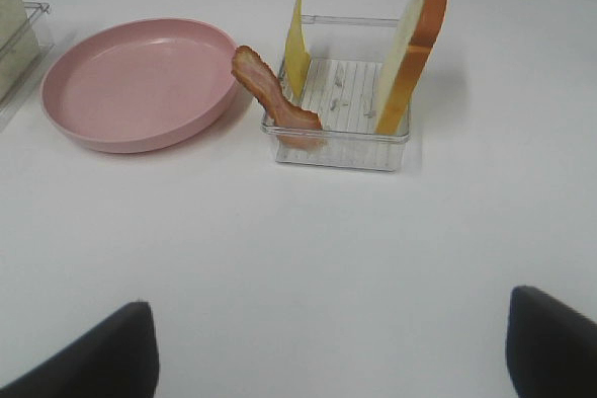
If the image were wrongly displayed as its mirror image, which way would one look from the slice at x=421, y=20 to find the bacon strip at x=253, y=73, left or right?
right
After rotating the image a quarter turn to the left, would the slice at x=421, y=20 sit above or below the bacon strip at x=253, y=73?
above
